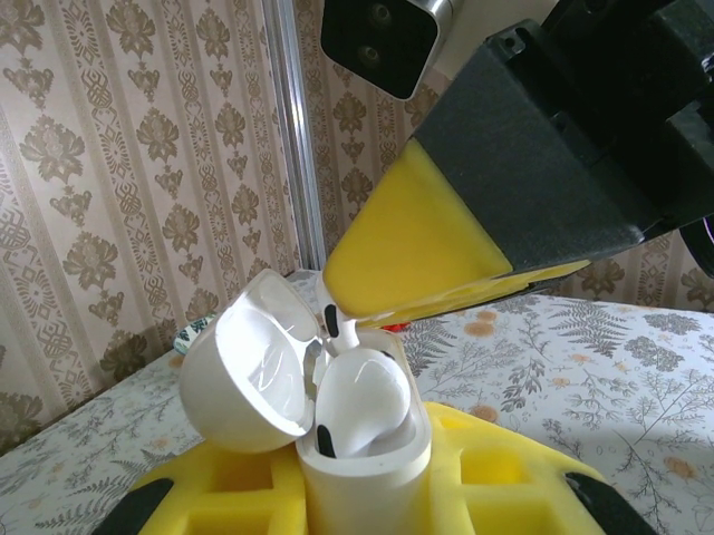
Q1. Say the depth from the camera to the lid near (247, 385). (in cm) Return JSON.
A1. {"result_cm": 5.7}

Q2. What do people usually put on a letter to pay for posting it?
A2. A postage stamp

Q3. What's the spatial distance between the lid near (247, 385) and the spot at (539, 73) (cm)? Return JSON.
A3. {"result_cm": 10.1}

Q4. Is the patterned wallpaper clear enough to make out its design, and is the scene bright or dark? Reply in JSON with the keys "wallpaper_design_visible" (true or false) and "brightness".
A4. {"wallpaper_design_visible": true, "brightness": "bright"}

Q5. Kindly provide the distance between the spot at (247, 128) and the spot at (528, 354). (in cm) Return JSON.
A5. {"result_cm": 57.5}

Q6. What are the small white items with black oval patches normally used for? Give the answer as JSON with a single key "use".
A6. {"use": "listening to audio and taking calls wirelessly"}

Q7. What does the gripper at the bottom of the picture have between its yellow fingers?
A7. It is holding an open white earbud case.

